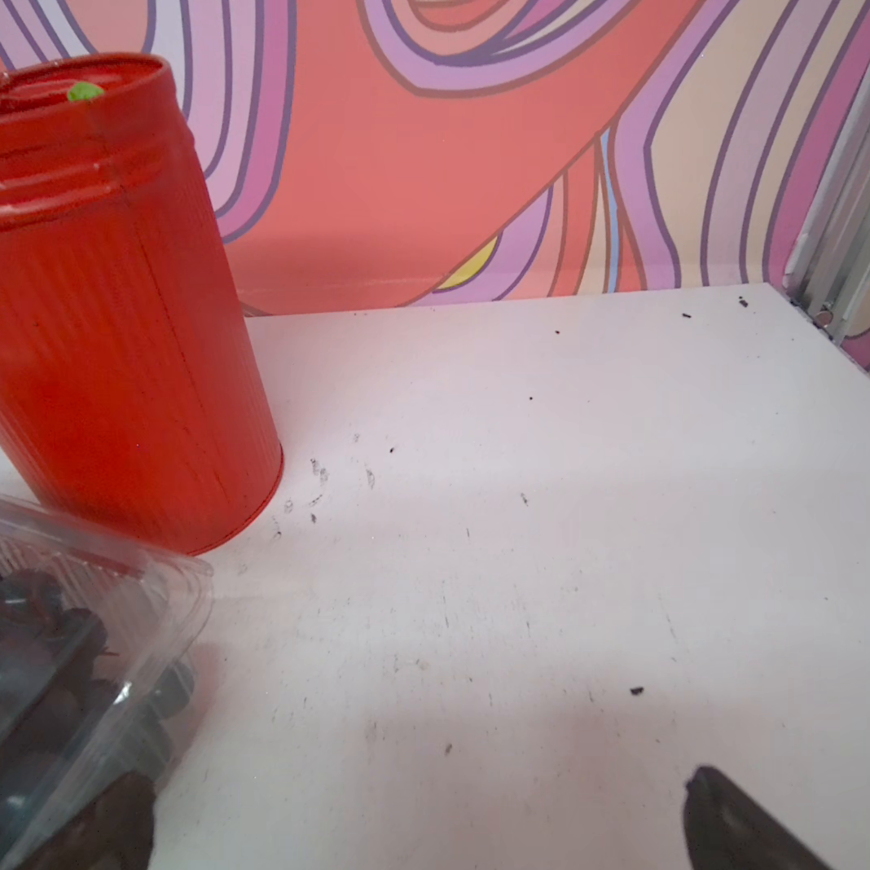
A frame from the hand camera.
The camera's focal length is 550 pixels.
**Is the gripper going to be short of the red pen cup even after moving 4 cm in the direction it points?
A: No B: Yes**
B: Yes

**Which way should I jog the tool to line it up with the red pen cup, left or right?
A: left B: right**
A: left

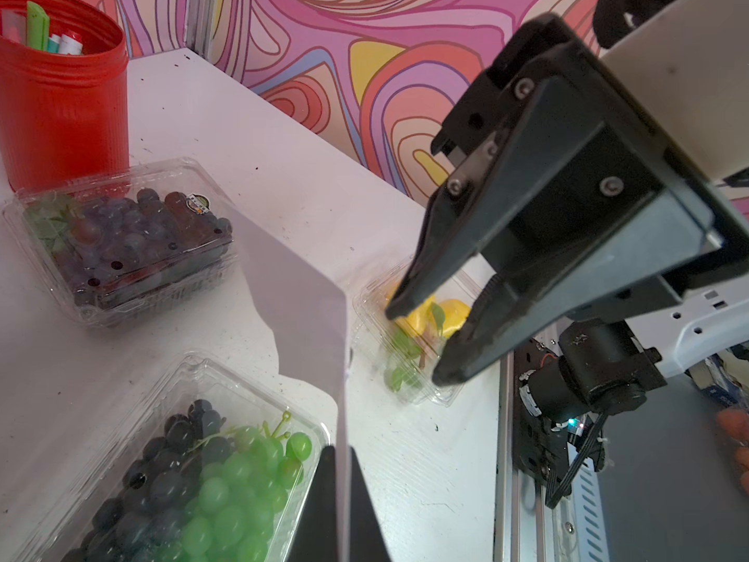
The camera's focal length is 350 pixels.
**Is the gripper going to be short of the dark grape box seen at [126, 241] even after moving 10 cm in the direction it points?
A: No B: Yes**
B: Yes

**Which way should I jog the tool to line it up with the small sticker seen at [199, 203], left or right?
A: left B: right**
A: left

